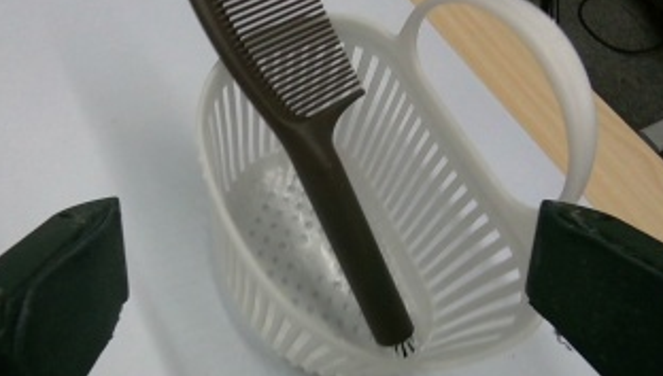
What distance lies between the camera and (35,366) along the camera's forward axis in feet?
0.18

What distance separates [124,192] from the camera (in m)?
0.24

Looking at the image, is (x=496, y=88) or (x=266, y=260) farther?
(x=496, y=88)

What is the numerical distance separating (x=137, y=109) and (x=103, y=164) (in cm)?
4.1

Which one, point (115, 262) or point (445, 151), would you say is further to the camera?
point (445, 151)

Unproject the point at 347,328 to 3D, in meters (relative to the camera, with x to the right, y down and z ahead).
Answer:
(0.007, 0.067, 0.221)

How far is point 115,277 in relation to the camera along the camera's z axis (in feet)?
0.27

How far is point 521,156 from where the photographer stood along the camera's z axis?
0.976 feet

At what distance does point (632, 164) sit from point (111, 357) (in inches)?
13.58

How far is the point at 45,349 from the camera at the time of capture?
0.06m

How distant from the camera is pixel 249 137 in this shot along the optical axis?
221 mm

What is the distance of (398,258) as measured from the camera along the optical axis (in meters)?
0.24

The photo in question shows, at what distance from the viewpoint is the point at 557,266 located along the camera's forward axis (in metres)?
0.09

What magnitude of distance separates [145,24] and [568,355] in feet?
1.02

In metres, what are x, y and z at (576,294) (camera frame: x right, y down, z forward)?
(0.044, 0.019, 0.088)

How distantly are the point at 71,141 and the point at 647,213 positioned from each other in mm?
358

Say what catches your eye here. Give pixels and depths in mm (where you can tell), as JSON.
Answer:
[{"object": "white basket", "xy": [434, 287], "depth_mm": 219}, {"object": "comb", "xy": [307, 117]}]

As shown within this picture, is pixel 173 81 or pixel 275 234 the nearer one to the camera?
pixel 275 234
